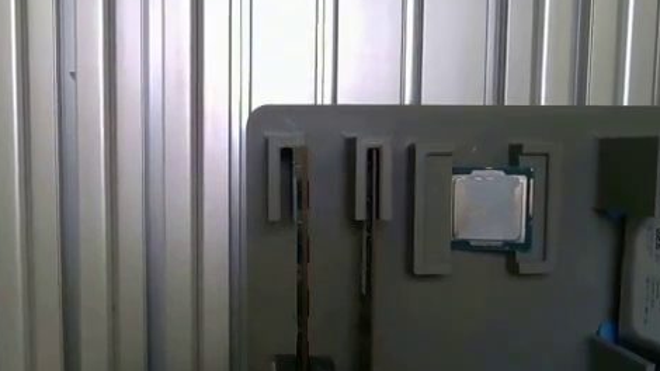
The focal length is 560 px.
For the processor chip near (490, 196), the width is 3.3 centimetres.
